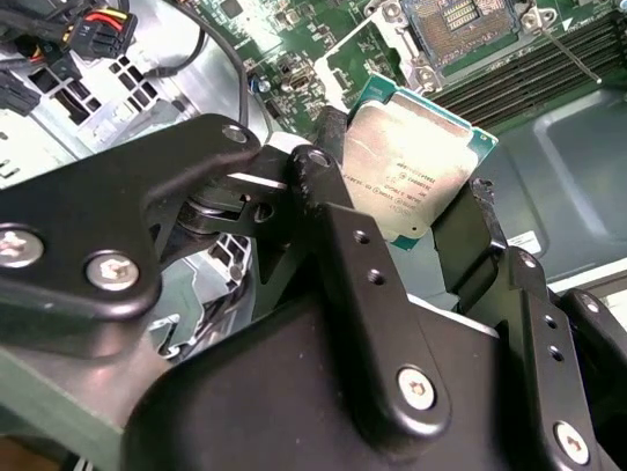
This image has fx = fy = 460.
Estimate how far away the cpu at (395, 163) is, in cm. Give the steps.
Physical size ≈ 4.2 cm
Edge pixels: (344, 135), (455, 196)
Size in pixels = √((455 − 344)² + (196 − 135)²) = 127 px
Distance = focal length × physical size ÷ size in pixels = 460 × 4.2 ÷ 127 = 15.2 cm
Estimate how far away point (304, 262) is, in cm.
9.2
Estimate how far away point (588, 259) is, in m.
0.214
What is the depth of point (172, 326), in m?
0.273
